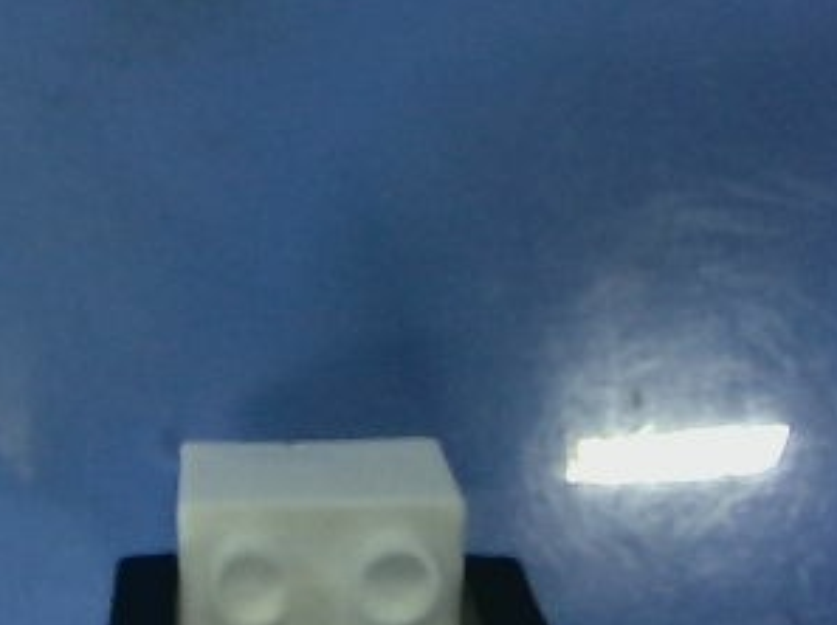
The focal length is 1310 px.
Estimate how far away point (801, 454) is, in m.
0.174
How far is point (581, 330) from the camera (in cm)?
17.2
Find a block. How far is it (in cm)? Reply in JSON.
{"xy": [319, 547], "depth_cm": 15.1}
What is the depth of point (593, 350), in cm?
17.2
